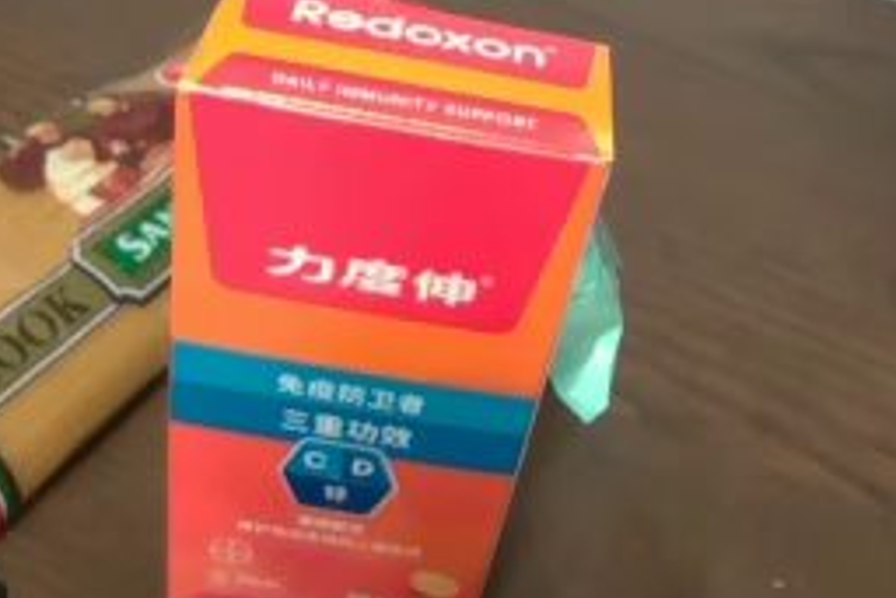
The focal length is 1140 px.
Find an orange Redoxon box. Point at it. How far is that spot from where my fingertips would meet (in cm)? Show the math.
Where the fingertips would meet: at (535, 586), depth ≈ 9.5 cm
Orange Redoxon box: at (393, 141), depth ≈ 17.6 cm
Forward = object depth - fingertip depth = 17.6 - 9.5 = 8.1 cm
Right of the fingertips ≈ -2.3 cm
Down from the fingertips ≈ -4.0 cm
Total distance = sqrt(forward^2 + right^2 + down^2) = sqrt(8.1^2 + (-2.3)^2 + (-4.0)^2) = 9.3 cm
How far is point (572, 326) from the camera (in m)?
0.322
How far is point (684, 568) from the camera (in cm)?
29.5
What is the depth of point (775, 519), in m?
0.313
